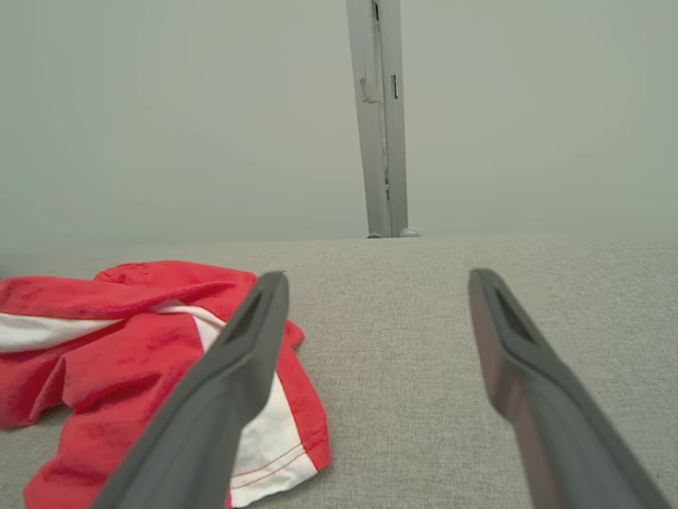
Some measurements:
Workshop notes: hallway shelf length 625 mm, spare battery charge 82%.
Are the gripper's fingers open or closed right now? The gripper is open, with a wide gap between its two fingers.
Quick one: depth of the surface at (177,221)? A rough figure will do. 74 cm.
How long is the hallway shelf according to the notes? 625 mm
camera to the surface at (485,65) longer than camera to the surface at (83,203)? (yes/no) No.
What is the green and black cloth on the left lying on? It's red and white, on a grey surface.
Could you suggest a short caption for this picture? Gripper over crumpled fabric
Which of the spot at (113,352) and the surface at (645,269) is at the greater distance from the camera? The surface at (645,269).
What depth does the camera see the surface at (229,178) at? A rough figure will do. 68 cm.
